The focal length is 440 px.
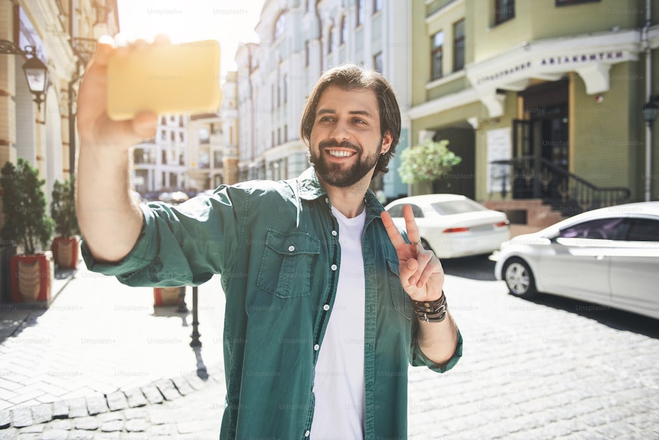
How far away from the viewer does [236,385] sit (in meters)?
1.53

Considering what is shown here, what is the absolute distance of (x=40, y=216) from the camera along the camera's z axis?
23.7 feet

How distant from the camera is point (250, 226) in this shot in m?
1.55

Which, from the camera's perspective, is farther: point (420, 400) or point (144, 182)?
point (144, 182)

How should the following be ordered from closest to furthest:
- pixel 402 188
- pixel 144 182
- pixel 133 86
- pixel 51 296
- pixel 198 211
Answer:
pixel 133 86 < pixel 198 211 < pixel 51 296 < pixel 402 188 < pixel 144 182

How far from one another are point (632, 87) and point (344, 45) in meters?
18.2

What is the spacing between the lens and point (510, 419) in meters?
3.72

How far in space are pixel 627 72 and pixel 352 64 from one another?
13.0 m

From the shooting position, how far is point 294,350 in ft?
4.84

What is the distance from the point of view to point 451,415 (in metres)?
3.80

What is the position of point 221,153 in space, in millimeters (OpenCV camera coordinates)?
(-16344, -9985, 66562)

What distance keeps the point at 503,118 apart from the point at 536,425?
13.7 meters

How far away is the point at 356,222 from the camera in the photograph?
186 cm

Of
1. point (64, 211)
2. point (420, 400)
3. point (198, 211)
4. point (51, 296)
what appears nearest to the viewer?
point (198, 211)

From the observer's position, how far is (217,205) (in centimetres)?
153

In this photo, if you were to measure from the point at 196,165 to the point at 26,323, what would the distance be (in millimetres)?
61659

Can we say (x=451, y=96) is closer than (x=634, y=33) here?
No

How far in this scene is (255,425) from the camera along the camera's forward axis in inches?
56.9

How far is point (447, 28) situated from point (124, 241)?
64.7ft

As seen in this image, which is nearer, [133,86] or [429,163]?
[133,86]

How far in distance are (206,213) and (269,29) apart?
1745 inches

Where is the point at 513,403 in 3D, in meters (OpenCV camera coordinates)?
(1.67, 1.67, 4.01)

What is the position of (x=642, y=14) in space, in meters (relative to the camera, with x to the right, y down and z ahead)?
(8.48, -5.55, 11.95)
